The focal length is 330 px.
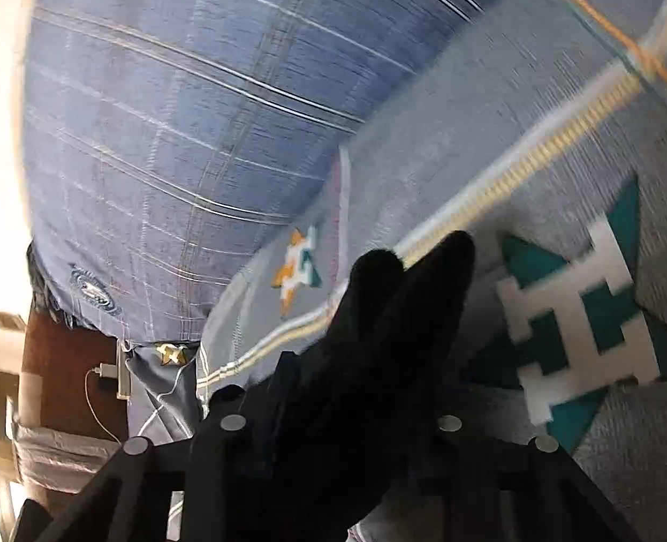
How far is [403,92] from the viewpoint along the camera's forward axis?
0.23 metres

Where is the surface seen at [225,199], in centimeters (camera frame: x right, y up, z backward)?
(-12.2, 8.1, -35.3)

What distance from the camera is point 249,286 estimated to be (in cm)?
43.4

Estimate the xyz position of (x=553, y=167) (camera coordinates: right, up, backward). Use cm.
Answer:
(9.8, 4.6, -11.8)

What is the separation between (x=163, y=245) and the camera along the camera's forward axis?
0.42m

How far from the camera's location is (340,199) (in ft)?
0.92

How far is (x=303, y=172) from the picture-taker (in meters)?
0.33

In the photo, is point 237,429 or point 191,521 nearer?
point 191,521

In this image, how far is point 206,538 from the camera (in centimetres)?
4.3

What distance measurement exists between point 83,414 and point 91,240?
1.921 ft

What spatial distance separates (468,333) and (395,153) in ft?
0.46

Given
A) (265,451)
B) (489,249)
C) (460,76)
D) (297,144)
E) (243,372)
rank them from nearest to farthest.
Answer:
(265,451) → (489,249) → (460,76) → (297,144) → (243,372)

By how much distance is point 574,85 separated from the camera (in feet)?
0.35

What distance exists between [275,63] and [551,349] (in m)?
0.27

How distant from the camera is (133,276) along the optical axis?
0.49 m

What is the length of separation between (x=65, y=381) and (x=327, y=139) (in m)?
0.96

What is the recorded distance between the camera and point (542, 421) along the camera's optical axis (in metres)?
0.11

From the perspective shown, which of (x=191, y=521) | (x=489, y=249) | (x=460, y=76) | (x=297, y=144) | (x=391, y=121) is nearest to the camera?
(x=191, y=521)

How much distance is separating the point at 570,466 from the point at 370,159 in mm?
243

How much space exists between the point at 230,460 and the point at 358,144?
0.27 meters

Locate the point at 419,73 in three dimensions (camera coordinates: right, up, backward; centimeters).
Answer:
(6.8, 15.8, -22.2)

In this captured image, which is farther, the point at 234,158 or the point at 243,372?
the point at 243,372

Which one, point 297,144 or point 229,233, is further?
point 229,233
